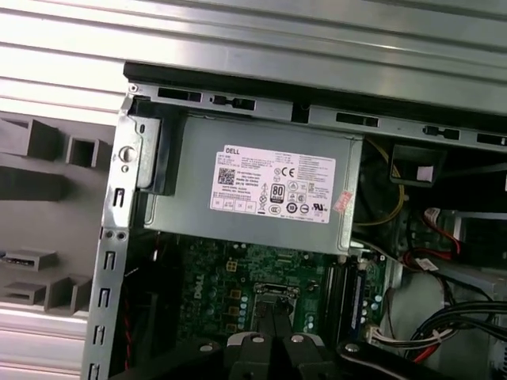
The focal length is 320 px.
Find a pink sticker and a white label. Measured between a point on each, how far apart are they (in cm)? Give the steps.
Pink sticker: pixel (341, 206), depth ≈ 20.4 cm
White label: pixel (261, 182), depth ≈ 20.3 cm
Offset across the image ≈ 5.4 cm
Depth offset = 20.4 - 20.3 = 0.1 cm
Distance = √(offset across the image² + depth offset²) = √(5.4² + 0.1²) = 5.4 cm
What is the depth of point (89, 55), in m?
0.36
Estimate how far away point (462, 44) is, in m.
0.37
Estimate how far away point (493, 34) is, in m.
0.37
